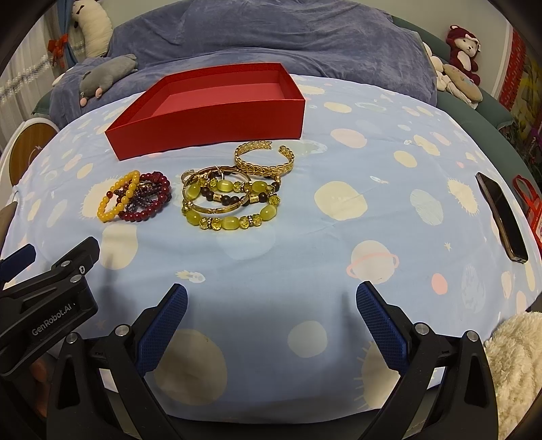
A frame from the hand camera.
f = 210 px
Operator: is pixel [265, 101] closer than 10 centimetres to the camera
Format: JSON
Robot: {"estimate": false}
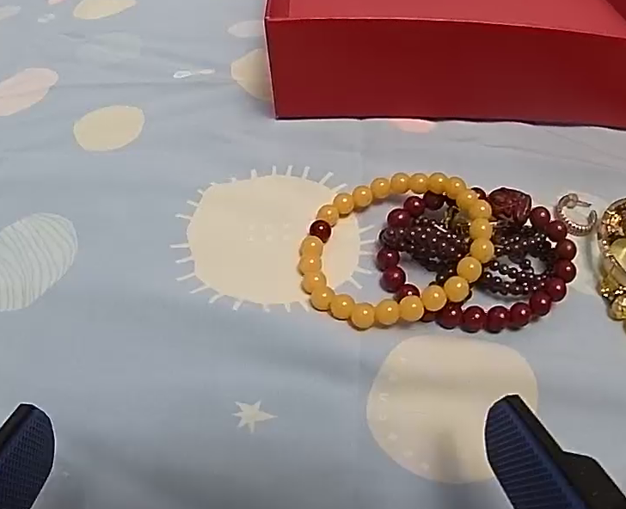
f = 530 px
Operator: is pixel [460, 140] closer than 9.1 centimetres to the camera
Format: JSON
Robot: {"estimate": false}
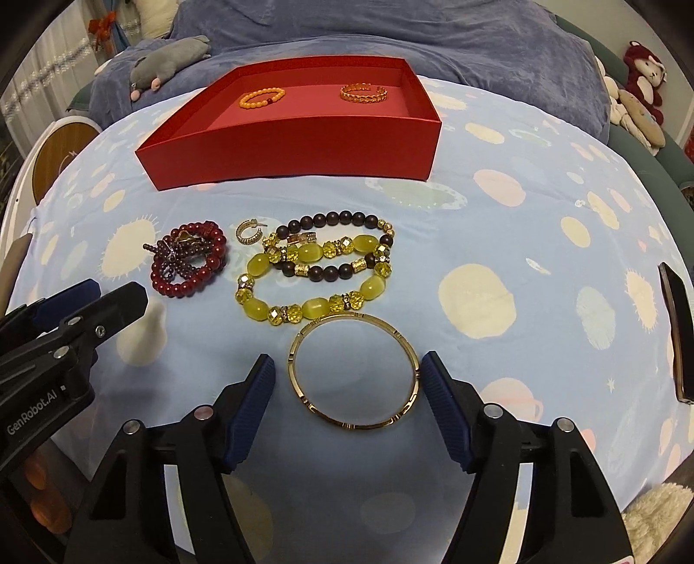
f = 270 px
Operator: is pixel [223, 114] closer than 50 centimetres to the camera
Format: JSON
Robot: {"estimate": true}
